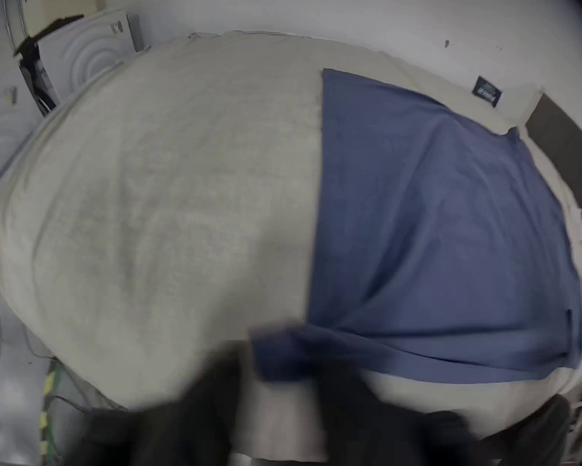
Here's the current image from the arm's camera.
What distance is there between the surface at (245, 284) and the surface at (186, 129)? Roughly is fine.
19cm
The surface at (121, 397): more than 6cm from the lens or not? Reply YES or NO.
YES
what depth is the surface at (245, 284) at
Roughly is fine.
13cm
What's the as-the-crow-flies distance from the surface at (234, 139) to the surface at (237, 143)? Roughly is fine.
1cm
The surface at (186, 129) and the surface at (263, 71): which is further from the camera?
the surface at (263, 71)
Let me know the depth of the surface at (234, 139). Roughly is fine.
20cm
